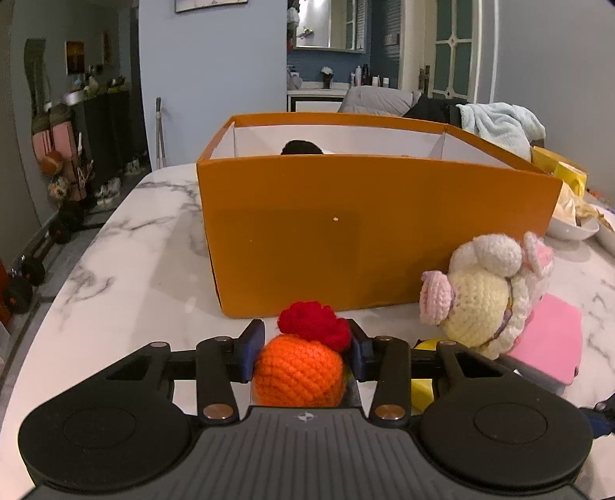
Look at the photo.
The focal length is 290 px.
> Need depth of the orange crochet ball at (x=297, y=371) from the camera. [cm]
9.7 cm
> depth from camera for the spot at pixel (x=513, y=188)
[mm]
158 mm
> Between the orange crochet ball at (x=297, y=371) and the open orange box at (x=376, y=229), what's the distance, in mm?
94 mm
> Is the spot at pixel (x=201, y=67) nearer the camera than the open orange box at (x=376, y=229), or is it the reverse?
the open orange box at (x=376, y=229)
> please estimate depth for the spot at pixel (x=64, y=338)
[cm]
15.8 cm
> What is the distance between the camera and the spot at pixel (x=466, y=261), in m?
0.153 m
